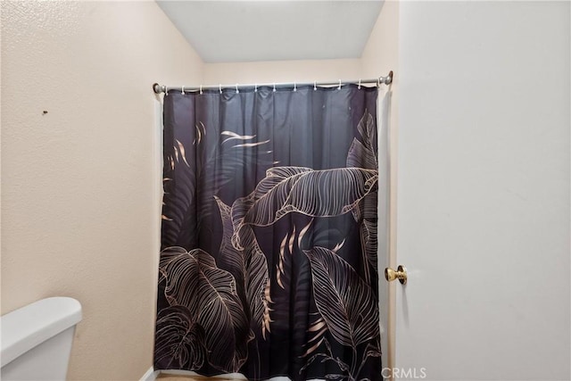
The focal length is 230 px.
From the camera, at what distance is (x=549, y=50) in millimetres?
305

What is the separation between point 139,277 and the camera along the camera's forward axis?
4.08 ft

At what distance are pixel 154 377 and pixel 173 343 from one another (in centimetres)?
24

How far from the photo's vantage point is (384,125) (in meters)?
1.34

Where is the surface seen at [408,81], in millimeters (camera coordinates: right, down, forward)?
(363, -322, 683)

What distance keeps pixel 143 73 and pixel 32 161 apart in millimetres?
737

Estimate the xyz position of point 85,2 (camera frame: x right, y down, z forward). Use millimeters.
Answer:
(-780, -733, 898)

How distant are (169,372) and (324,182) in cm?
150

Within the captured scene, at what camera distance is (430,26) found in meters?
0.56

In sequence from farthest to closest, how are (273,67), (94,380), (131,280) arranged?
(273,67) > (131,280) > (94,380)

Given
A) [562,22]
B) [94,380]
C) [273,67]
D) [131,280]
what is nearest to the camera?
[562,22]

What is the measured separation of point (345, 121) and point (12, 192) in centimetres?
135

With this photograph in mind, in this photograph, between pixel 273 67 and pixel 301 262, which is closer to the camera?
pixel 301 262

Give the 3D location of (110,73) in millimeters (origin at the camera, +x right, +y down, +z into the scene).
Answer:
(-774, -516, 1019)

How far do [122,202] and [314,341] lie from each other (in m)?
1.26

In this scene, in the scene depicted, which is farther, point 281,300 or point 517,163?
point 281,300

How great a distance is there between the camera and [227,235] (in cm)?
135

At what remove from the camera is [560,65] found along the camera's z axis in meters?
0.29

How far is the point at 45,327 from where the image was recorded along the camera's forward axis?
637mm

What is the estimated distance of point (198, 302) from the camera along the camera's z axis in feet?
4.52

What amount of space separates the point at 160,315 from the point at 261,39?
6.43 feet

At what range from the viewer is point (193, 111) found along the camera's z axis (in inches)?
53.9

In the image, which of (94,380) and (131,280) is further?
(131,280)
